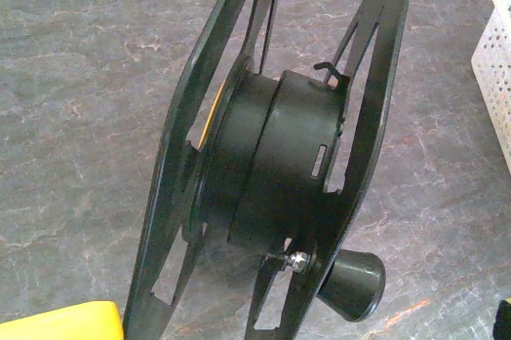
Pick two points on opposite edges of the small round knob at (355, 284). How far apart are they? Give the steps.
Real size ≈ 2.9 cm
Endpoints: (340, 315), (371, 253)
Size in pixels = √((371 − 340)² + (315 − 253)²) = 69 px
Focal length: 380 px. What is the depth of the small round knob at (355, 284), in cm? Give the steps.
Distance from the camera = focal length × real size ÷ size in pixels = 380 × 2.9 ÷ 69 = 16.0 cm
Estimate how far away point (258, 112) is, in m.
0.20
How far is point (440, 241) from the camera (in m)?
0.41
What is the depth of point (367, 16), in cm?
20.4
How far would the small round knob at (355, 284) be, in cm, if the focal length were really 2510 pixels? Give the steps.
Distance from the camera = focal length × real size ÷ size in pixels = 2510 × 2.9 ÷ 69 = 105.5 cm
